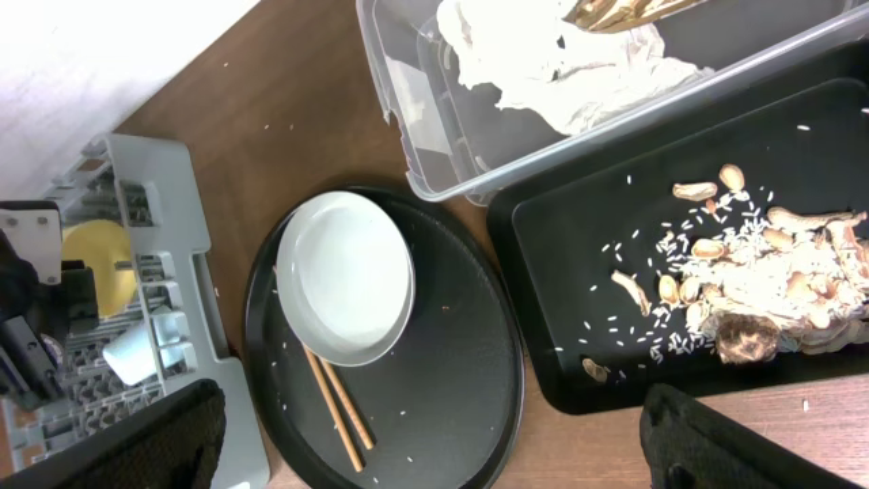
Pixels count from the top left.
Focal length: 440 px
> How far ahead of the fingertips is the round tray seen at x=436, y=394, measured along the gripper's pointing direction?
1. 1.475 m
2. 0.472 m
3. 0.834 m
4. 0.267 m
4.
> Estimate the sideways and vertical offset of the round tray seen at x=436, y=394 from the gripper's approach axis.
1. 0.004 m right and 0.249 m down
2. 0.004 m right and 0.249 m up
1.
